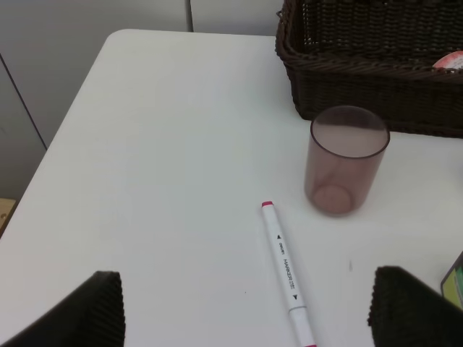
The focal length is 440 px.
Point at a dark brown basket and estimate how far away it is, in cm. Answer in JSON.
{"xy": [362, 87], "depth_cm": 43.1}
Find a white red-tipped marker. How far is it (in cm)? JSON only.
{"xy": [289, 271], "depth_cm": 35.9}
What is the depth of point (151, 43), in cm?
59.6
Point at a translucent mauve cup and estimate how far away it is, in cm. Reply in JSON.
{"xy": [346, 160], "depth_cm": 34.1}
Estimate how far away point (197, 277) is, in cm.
37.0
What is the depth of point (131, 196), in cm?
42.7
